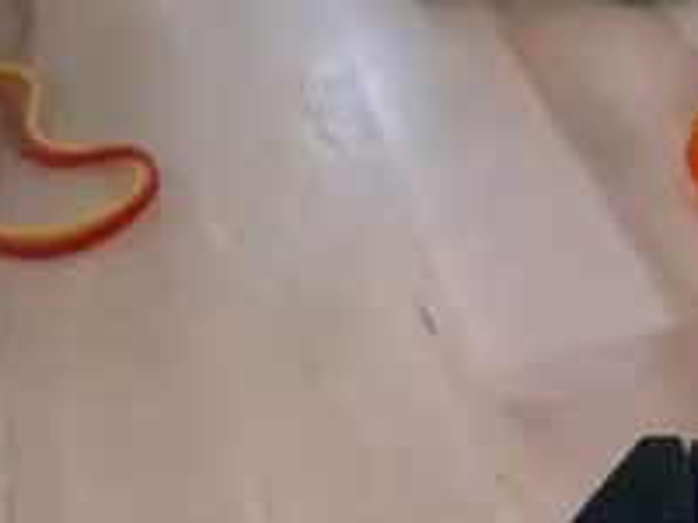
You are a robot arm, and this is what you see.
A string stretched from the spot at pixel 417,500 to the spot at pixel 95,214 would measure 0.114 m.
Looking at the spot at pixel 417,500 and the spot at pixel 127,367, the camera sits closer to the spot at pixel 417,500.
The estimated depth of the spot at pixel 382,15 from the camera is 0.341 m.
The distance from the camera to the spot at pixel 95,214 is 0.269 m.
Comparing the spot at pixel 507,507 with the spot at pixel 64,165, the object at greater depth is the spot at pixel 64,165.
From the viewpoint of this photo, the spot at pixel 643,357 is 0.209 m away.
